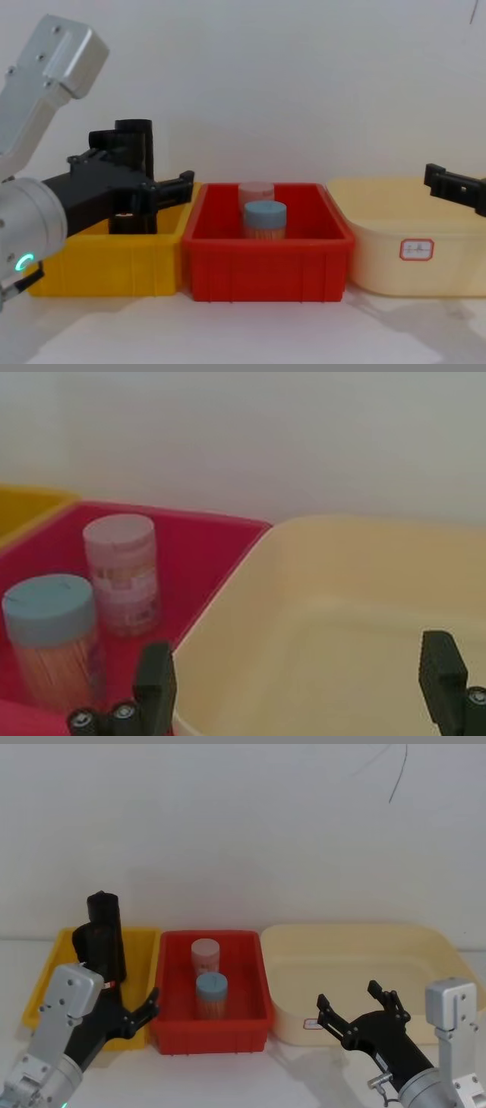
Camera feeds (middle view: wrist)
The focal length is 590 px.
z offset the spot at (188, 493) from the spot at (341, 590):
3in
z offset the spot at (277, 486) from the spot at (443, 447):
3in
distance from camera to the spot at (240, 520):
18in
